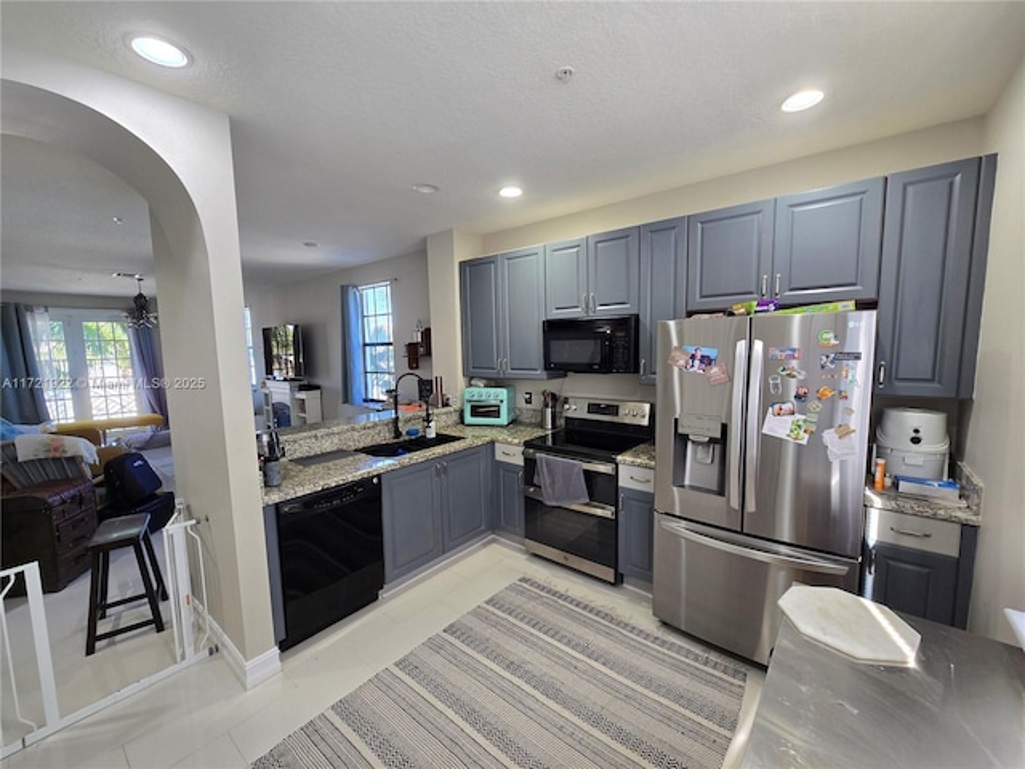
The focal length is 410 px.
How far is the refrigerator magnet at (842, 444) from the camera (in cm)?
174.2
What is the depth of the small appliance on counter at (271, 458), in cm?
214.8
